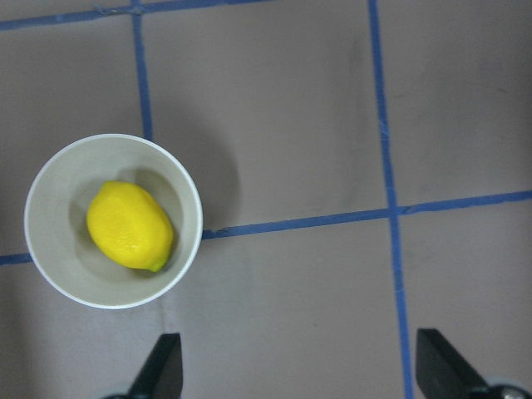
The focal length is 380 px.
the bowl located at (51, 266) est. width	15.1cm.
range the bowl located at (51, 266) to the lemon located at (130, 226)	7.7cm.
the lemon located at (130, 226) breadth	8.5cm.
